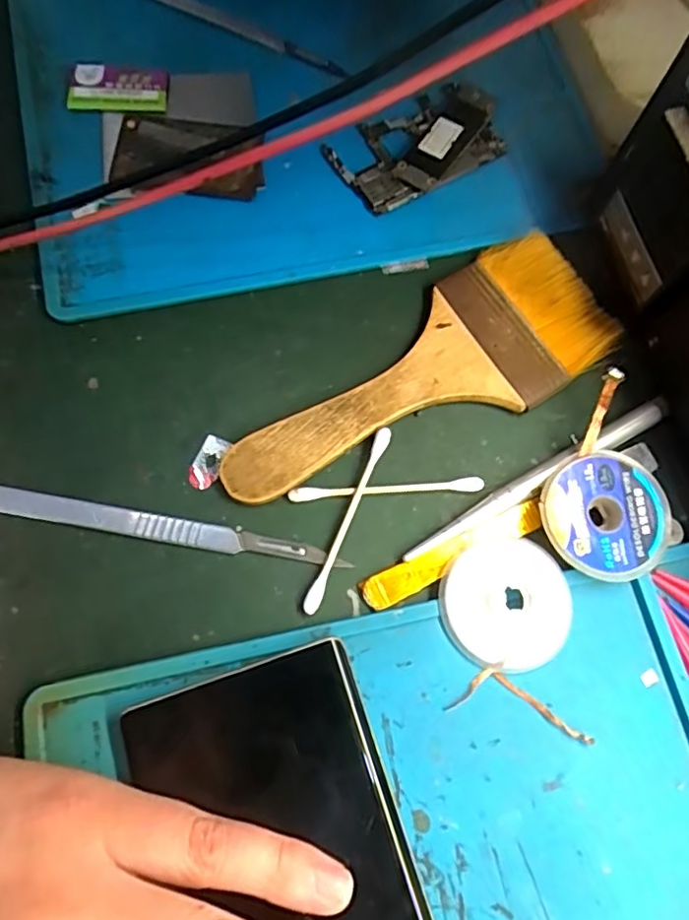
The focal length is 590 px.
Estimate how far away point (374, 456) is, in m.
0.21
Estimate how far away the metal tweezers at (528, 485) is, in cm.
21.6
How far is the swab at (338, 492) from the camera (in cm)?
21.5
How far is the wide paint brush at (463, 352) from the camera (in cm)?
22.7
